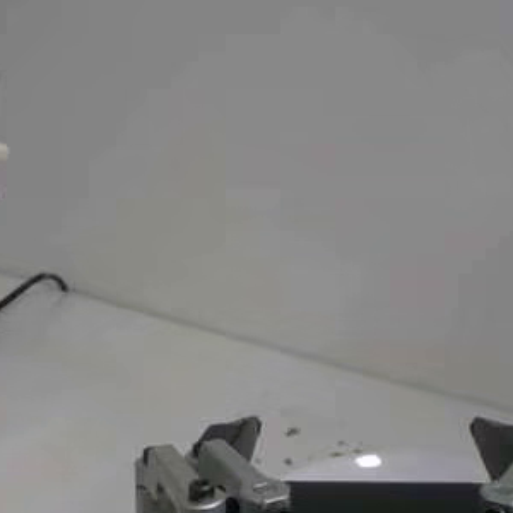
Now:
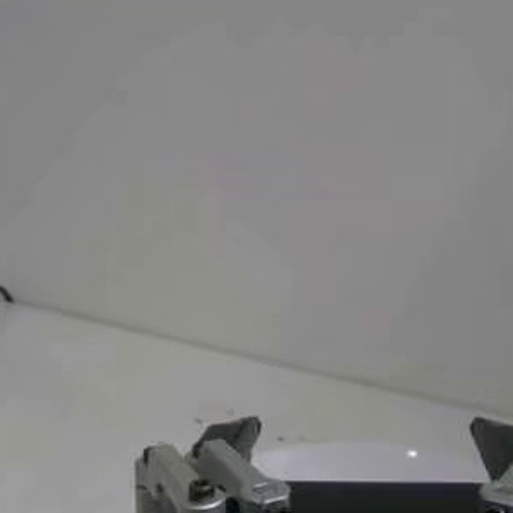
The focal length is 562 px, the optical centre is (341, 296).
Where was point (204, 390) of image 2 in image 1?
[261, 389]
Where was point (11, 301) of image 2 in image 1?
[67, 291]
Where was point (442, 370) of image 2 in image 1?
[501, 376]
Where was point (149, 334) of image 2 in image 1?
[203, 329]
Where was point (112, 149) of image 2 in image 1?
[171, 142]
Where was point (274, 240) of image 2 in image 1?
[333, 238]
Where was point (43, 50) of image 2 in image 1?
[106, 41]
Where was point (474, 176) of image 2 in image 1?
out of view
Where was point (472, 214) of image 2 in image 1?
out of view
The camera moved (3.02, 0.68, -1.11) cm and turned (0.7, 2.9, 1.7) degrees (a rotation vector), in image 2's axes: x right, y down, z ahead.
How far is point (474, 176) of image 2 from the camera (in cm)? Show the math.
Match in image 1: out of view, so can't triangulate
Depth by eye ~ 51.2 cm
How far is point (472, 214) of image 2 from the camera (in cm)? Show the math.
Match in image 1: out of view, so can't triangulate
Depth by eye ~ 52.0 cm
